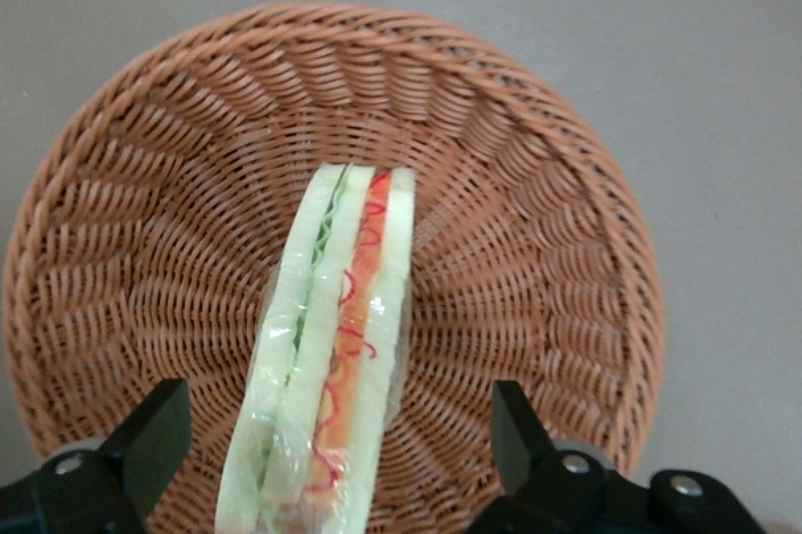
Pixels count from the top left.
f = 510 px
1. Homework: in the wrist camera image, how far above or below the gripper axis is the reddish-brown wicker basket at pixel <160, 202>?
up: 46 millimetres
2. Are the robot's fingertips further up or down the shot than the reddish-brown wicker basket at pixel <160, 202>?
down
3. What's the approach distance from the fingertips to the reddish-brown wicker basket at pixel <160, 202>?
109 millimetres
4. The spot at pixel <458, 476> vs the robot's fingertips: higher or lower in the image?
lower
